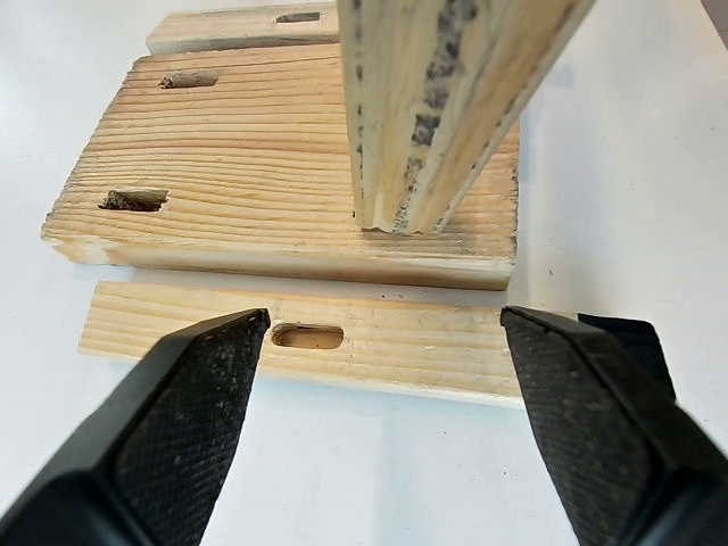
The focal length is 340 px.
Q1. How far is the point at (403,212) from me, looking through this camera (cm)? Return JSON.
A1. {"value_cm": 11.9}

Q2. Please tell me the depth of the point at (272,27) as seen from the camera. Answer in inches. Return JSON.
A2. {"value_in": 8.7}

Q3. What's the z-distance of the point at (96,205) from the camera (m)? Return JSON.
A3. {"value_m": 0.168}

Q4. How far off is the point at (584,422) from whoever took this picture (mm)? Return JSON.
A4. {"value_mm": 62}

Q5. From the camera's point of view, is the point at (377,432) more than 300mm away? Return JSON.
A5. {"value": false}

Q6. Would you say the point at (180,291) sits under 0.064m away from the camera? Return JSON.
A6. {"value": false}

